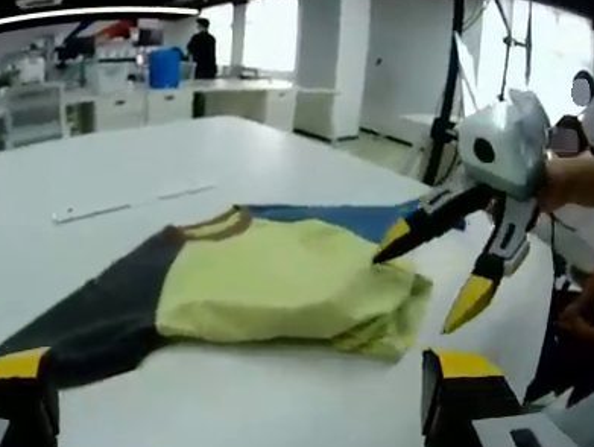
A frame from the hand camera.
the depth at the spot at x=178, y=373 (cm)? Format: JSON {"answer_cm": 23.0}
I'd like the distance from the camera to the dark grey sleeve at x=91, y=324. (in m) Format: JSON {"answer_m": 0.244}
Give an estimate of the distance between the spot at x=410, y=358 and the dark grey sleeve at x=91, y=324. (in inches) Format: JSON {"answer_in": 12.0}
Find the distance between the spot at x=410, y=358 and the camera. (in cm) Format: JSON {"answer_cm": 28.0}
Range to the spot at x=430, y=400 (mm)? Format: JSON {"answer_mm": 87}
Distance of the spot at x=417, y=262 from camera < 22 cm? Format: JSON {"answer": false}
